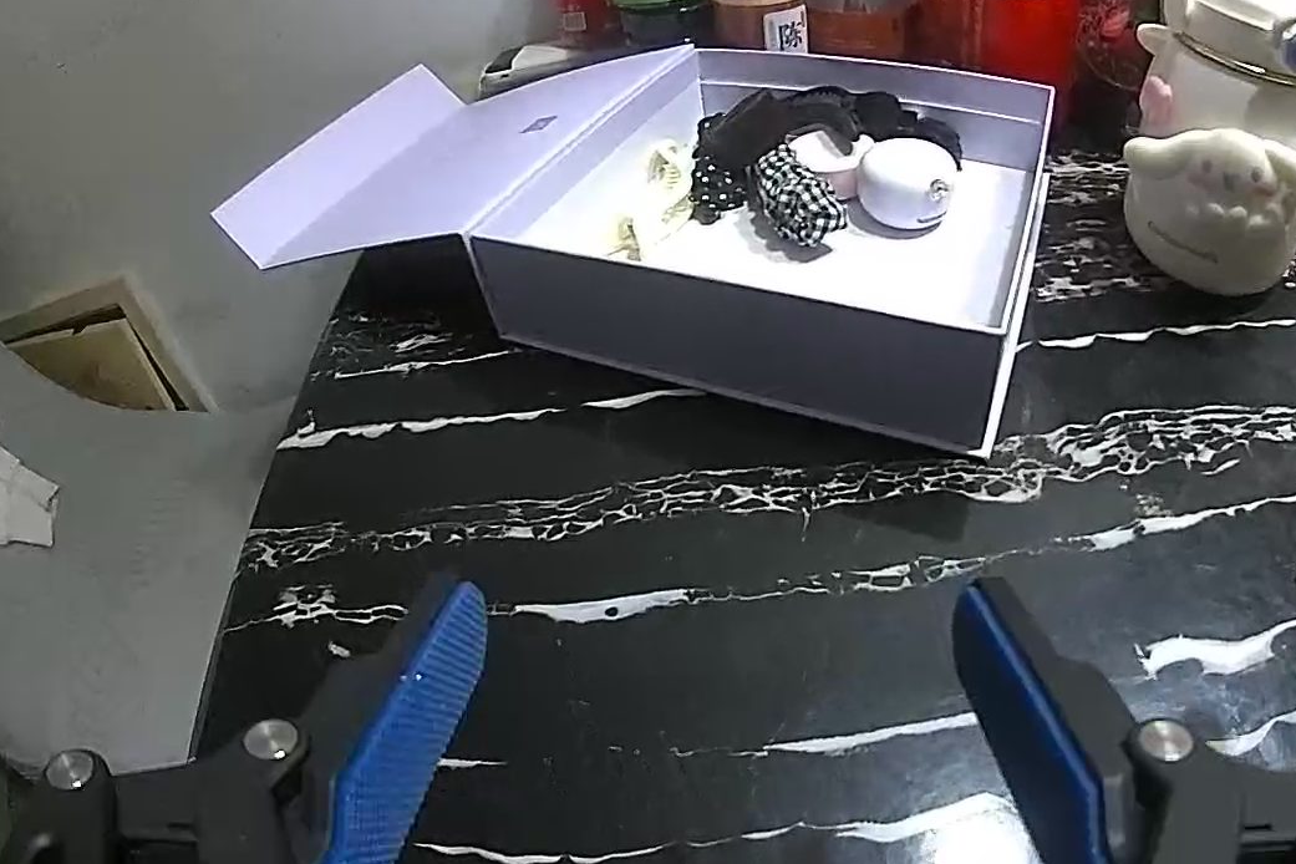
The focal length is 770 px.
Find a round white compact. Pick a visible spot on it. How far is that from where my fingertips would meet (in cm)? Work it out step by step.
Where the fingertips would meet: pixel (720, 573), depth ~ 13.1 cm
Round white compact: pixel (901, 183), depth ~ 35.4 cm
Forward = object depth - fingertip depth = 35.4 - 13.1 = 22.3 cm
Right of the fingertips ~ 8.7 cm
Down from the fingertips ~ -12.6 cm
Distance = sqrt(forward**2 + right**2 + down**2) = sqrt(22.3**2 + 8.7**2 + (-12.6)**2) = 27.1 cm
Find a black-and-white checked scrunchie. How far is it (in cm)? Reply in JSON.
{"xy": [803, 203], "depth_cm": 34.6}
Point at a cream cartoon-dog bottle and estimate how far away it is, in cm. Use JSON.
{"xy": [1239, 137], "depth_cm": 25.1}
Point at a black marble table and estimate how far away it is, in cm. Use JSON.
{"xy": [748, 572], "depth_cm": 25.0}
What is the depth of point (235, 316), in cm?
73.6
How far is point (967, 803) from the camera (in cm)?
18.3
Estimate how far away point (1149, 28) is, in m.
0.290
